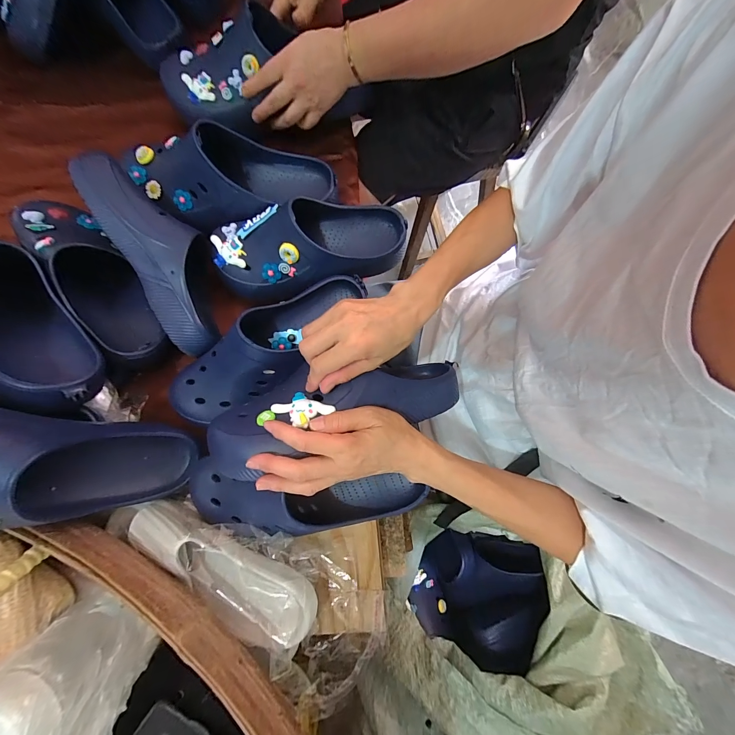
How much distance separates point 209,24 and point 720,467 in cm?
88.4

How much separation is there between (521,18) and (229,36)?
1.248ft

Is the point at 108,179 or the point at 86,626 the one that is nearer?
the point at 86,626

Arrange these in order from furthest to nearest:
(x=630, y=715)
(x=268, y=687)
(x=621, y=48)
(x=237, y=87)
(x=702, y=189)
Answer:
1. (x=621, y=48)
2. (x=630, y=715)
3. (x=237, y=87)
4. (x=268, y=687)
5. (x=702, y=189)

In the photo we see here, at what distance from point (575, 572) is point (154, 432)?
0.47 metres

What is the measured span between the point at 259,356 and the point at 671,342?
0.34m

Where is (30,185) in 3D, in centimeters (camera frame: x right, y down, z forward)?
(-55.2, -29.8, 51.6)

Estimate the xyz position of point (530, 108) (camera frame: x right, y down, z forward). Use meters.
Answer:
(0.271, -0.432, 0.525)

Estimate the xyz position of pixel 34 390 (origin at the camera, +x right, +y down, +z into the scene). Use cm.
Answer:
(-32.8, 2.2, 31.0)

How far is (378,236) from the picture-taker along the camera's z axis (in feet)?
1.46

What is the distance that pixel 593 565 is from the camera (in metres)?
0.29

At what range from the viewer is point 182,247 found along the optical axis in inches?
14.96

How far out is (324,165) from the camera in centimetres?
45.0

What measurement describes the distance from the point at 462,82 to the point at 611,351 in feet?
1.57

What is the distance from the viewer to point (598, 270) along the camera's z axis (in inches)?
9.89

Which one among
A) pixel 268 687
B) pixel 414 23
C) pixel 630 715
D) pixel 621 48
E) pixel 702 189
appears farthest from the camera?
pixel 621 48

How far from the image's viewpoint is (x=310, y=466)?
0.28 metres

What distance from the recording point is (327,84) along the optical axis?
1.393 ft

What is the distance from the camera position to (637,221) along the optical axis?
0.22 meters

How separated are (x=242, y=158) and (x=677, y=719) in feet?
3.91

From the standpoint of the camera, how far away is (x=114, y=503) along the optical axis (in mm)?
342

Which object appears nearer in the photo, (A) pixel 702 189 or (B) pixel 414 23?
(A) pixel 702 189

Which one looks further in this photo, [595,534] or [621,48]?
[621,48]
